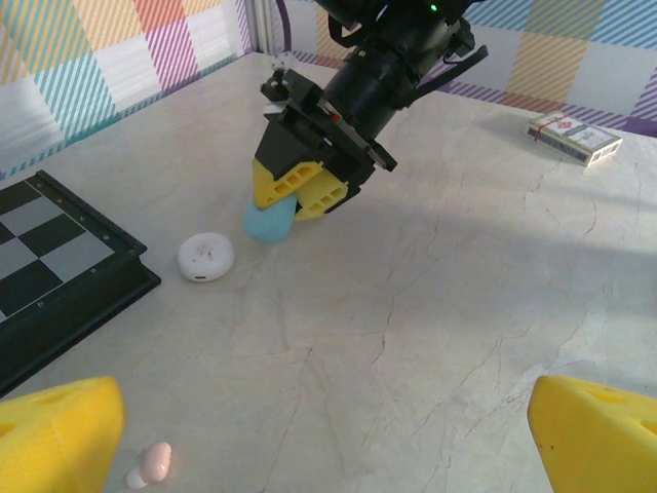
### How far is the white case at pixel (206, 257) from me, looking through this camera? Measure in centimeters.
33.7

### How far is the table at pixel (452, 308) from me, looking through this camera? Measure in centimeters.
32.1

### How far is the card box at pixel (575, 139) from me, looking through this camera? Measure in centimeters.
46.9

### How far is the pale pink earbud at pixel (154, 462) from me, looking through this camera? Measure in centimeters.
23.1

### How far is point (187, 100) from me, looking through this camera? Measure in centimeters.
60.7

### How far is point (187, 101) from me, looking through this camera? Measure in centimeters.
60.4

